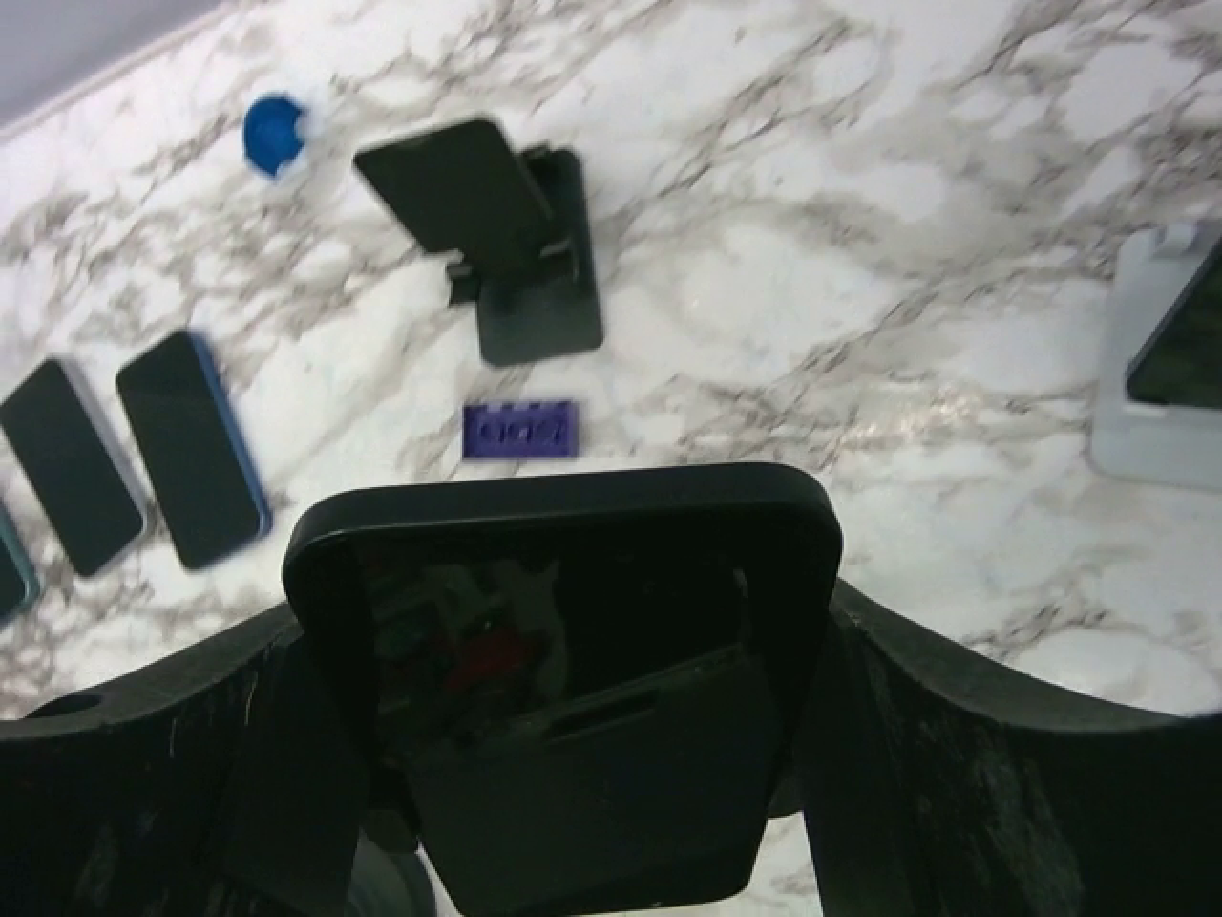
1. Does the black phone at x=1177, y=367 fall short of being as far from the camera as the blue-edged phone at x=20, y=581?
yes
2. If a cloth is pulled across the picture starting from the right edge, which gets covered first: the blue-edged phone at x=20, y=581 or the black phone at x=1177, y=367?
the black phone
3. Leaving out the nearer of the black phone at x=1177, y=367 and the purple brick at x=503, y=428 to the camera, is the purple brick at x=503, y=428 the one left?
yes
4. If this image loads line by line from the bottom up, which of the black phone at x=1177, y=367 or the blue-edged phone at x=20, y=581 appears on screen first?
the blue-edged phone
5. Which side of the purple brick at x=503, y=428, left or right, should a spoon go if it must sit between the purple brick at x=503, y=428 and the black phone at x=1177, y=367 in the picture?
right
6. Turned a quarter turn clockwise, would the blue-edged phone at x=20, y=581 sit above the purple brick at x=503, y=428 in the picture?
yes
